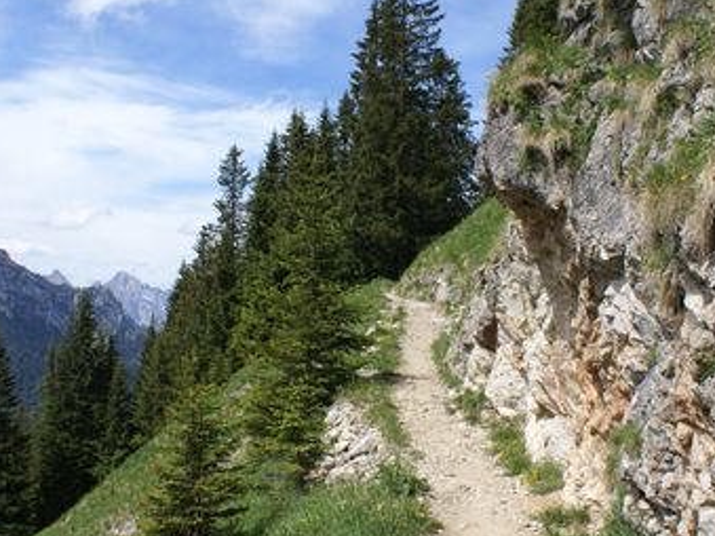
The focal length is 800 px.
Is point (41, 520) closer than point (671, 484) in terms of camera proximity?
No

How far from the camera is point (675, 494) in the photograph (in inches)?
285

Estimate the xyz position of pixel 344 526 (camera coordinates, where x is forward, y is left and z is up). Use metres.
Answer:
(10.96, 0.17, -3.47)

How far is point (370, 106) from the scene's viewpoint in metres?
45.3

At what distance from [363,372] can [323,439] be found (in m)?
4.11

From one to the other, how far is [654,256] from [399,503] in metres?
6.18

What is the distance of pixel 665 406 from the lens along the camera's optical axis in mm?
7461

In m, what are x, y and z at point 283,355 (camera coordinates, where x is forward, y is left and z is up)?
(20.01, 1.83, -2.16)

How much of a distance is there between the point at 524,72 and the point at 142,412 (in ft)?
142

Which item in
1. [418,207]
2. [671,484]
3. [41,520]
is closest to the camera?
[671,484]

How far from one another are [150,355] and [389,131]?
2758 centimetres

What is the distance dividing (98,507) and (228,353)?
8.54 meters

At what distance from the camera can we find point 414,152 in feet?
144

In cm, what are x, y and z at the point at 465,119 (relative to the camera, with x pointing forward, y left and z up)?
(4848, -654, 905)

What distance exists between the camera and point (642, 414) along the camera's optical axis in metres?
8.82

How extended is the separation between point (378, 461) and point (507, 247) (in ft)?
20.3

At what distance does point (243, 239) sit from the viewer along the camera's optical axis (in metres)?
50.2

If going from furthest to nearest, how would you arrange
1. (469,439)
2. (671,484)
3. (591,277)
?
(469,439)
(591,277)
(671,484)

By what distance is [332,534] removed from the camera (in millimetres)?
10618

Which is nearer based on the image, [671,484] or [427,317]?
[671,484]

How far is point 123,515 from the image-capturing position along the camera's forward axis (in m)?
26.2

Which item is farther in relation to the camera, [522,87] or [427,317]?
[427,317]

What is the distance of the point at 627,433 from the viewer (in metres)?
9.38
